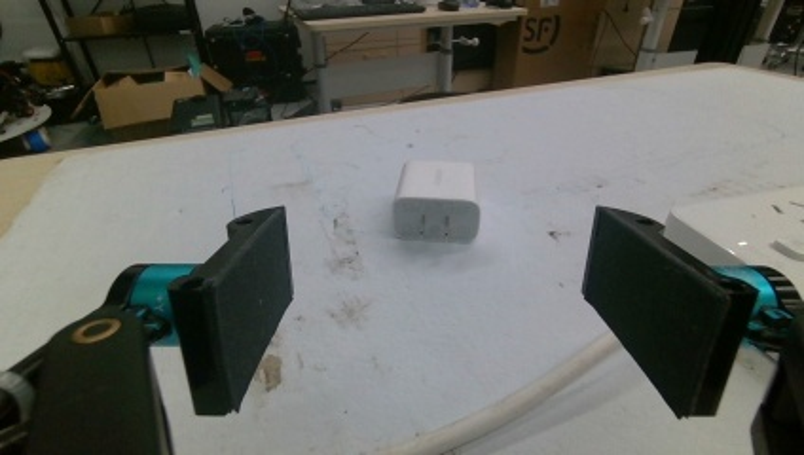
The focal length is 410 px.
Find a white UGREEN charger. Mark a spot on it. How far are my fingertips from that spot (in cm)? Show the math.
Where the fingertips would meet: at (437, 254), depth ≈ 11.4 cm
White UGREEN charger: at (437, 209), depth ≈ 22.0 cm
Forward = object depth − fingertip depth = 22.0 − 11.4 = 10.6 cm
Right of the fingertips ≈ 0.9 cm
Down from the fingertips ≈ -1.7 cm
Distance = √(forward² + right² + down²) = √(10.6² + 0.9² + (-1.7)²) = 10.8 cm
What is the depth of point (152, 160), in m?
0.337
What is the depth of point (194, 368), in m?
0.068
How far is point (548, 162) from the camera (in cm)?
31.8
